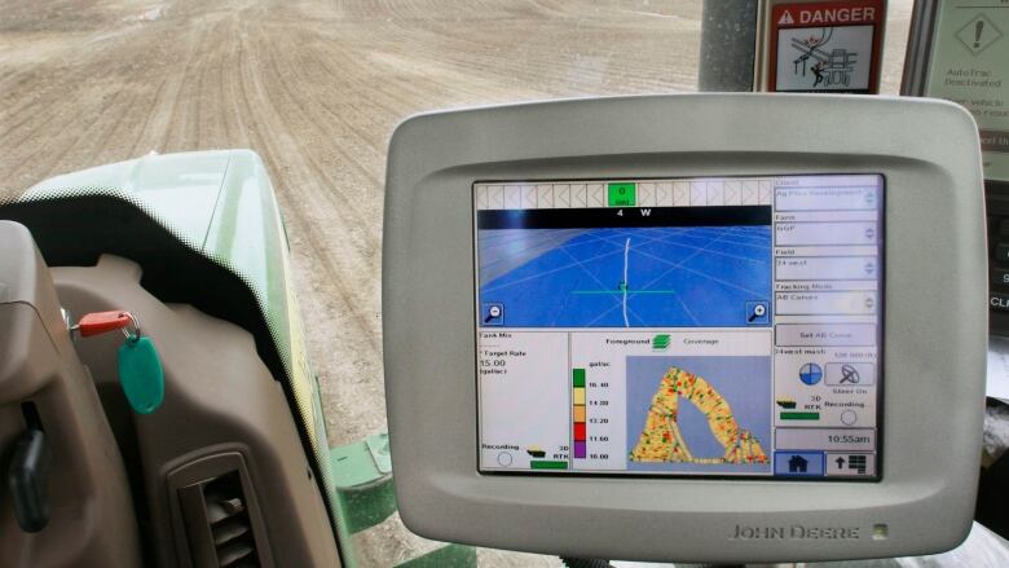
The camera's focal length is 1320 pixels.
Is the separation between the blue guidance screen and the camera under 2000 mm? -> Yep.
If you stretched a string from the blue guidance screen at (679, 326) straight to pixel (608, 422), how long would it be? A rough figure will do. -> Going straight from the blue guidance screen at (679, 326) to pixel (608, 422) covers 66 mm.
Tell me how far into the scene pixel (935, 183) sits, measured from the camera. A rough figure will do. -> In camera coordinates, pixel (935, 183) has a depth of 690 mm.
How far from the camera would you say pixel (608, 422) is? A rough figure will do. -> From the look of it, pixel (608, 422) is 730 mm from the camera.
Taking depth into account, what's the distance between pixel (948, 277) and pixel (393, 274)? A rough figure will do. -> The Euclidean distance from pixel (948, 277) to pixel (393, 274) measures 296 mm.
